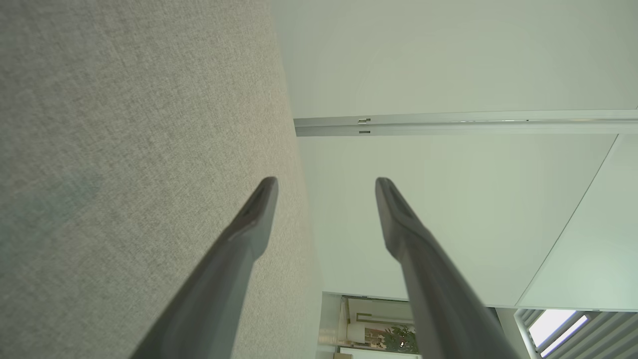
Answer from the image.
- the surface at column 54, row 58 distance from lens: 94 mm
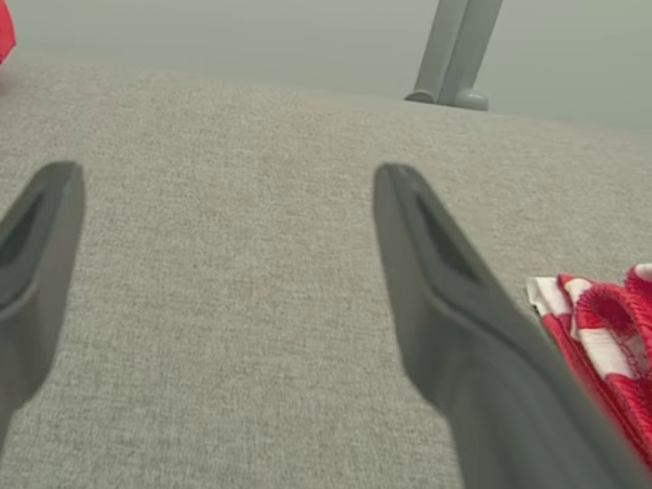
- the surface at column 227, row 470 distance from lens: 230 mm
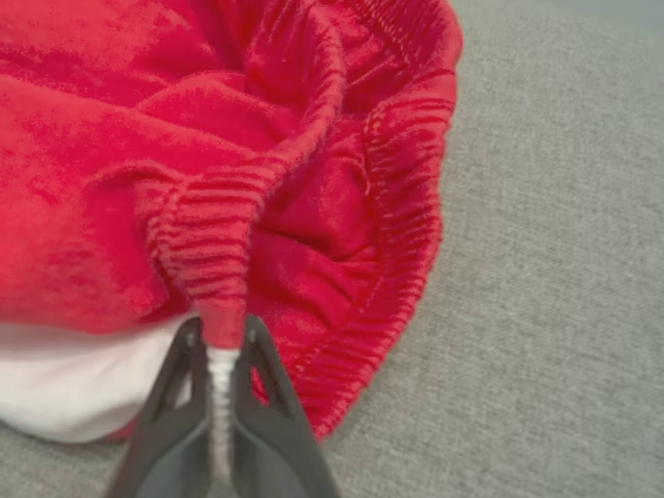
- the surface at column 391, row 201 distance from lens: 133 mm
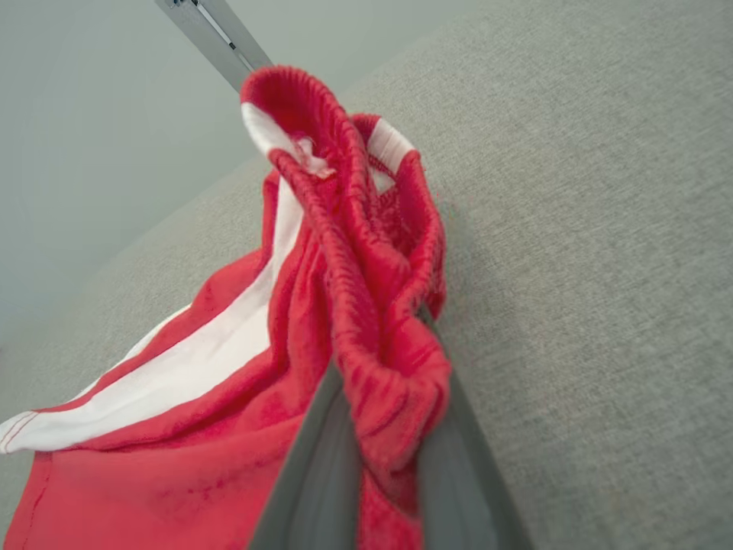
- the surface at column 69, row 505 distance from lens: 189 mm
